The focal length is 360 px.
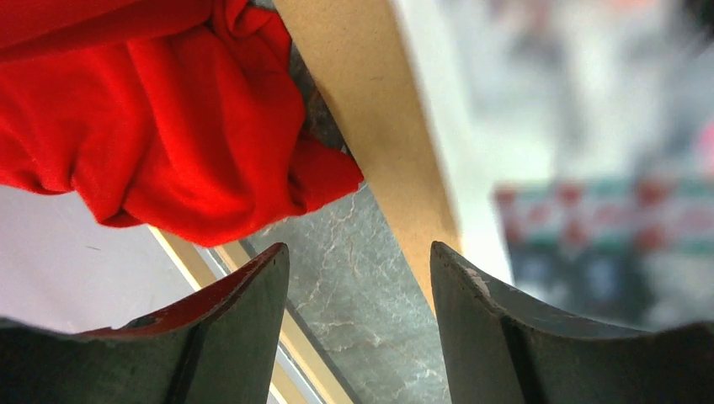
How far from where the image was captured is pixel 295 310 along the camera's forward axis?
0.890ft

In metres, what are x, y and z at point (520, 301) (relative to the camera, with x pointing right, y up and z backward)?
(0.036, -0.023, -0.083)

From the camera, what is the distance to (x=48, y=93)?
0.17 meters

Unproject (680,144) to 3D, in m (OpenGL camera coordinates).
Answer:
(0.094, 0.017, -0.106)

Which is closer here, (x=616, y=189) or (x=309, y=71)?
(x=616, y=189)

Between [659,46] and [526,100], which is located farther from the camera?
[526,100]

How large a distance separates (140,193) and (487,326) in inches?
7.32

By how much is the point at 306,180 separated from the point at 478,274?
0.281 ft

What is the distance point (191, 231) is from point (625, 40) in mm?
186

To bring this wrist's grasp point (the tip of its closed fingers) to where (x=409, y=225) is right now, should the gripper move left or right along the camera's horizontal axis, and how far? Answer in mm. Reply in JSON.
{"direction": "right", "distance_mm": 24}

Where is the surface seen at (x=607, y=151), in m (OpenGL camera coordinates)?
(0.079, 0.017, -0.117)

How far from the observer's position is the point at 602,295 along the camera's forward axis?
14.0 cm

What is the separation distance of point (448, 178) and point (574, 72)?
0.192ft

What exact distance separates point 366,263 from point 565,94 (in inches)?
5.09

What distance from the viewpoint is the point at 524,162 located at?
13.2 cm

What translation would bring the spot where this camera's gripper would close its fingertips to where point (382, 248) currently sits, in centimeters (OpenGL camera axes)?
(1.2, -0.6, -4.3)

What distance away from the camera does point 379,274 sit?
20.4 centimetres

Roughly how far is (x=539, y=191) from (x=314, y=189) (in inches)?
3.55

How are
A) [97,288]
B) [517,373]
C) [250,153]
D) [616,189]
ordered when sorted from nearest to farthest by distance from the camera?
1. [517,373]
2. [616,189]
3. [250,153]
4. [97,288]

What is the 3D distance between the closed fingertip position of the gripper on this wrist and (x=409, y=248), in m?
0.04

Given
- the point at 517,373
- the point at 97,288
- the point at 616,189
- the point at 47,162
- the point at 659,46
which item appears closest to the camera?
the point at 517,373

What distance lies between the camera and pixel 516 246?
5.91 inches

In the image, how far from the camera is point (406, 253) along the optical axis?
0.18 meters

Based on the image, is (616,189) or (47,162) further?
(47,162)

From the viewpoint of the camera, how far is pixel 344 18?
0.14 m

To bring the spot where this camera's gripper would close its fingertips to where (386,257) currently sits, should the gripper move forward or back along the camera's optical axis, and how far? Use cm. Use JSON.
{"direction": "forward", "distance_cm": 4.5}

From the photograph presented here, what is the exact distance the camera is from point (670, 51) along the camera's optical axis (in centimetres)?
9.8
